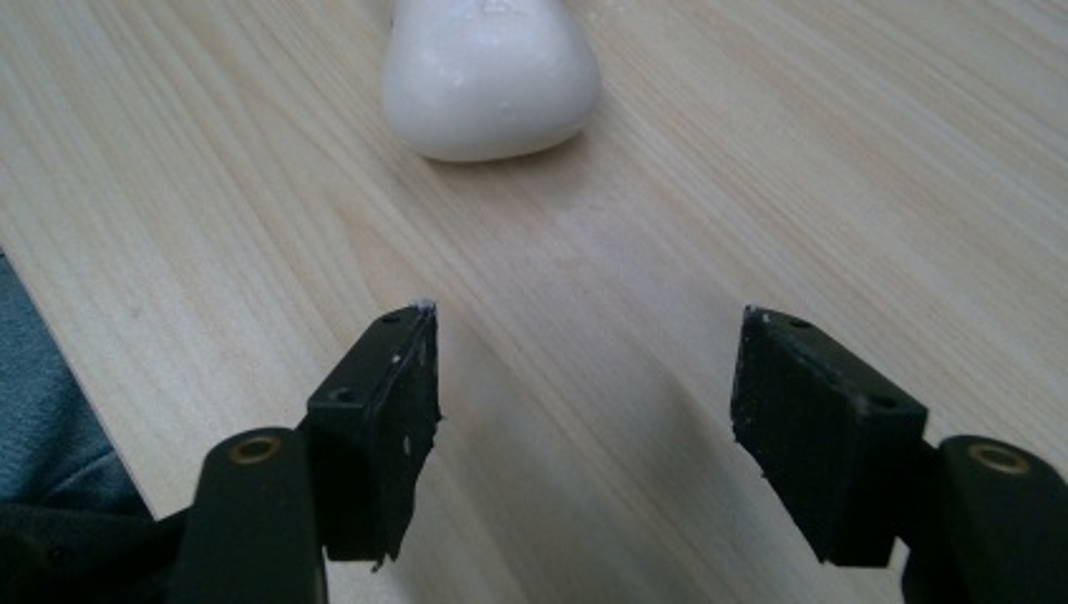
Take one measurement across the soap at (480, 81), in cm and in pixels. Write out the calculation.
Physical span ≈ 5.0 cm
Edges: (381, 81), (600, 81)
Apparent span = 600 - 381 = 219 px
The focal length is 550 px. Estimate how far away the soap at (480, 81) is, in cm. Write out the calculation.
Depth = focal length * physical span / apparent span = 550 * 5.0 / 219 = 12.6 cm
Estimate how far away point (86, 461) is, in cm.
21.1
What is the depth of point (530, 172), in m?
0.144
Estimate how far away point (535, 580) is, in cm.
11.2
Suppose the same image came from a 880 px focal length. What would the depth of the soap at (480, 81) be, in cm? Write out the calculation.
Depth = focal length * physical span / apparent span = 880 * 5.0 / 219 = 20.1 cm
